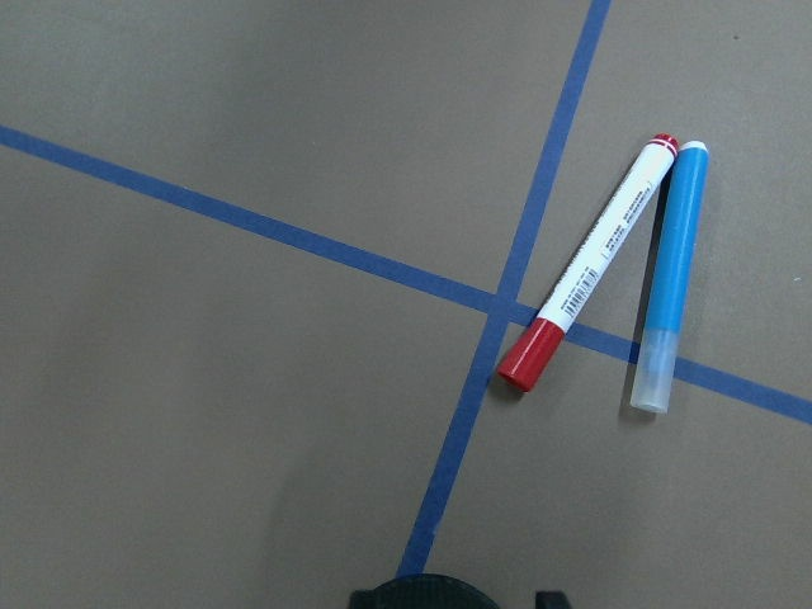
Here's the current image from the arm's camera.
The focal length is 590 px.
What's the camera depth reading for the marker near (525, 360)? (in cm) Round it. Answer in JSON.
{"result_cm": 26}
